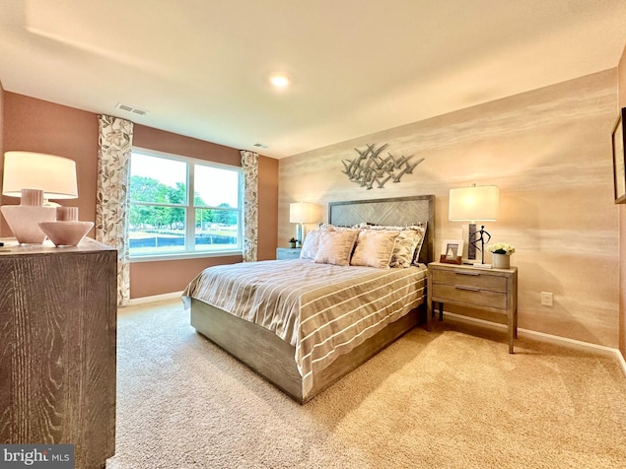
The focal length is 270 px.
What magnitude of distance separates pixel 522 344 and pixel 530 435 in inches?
53.3

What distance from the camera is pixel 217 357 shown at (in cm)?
221

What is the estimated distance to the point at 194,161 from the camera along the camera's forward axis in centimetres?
422

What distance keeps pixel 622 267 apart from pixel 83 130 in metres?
5.60

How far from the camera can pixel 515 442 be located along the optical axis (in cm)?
134

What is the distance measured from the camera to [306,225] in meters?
4.80

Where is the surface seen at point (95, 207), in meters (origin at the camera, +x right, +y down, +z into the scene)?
(-2.72, -0.34, 3.35)

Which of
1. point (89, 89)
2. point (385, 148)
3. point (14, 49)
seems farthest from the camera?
point (385, 148)

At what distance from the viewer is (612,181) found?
223cm

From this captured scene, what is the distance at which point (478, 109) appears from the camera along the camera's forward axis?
2.92 meters

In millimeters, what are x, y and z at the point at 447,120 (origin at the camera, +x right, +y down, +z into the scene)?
(1580, -1340, 3148)

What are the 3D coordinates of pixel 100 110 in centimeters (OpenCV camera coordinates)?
(-259, -150, 326)

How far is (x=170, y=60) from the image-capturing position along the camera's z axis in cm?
222

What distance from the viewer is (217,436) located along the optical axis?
1.38 metres

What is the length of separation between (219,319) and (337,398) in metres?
1.19

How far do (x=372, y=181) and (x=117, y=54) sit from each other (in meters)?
3.03

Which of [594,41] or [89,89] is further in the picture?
[89,89]

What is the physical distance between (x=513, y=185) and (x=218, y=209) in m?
4.14

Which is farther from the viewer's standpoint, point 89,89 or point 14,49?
point 89,89

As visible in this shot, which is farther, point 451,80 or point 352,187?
point 352,187

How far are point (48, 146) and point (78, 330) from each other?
332cm

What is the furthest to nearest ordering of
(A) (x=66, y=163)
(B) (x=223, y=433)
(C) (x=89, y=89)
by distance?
(C) (x=89, y=89) > (A) (x=66, y=163) > (B) (x=223, y=433)

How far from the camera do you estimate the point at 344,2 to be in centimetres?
164
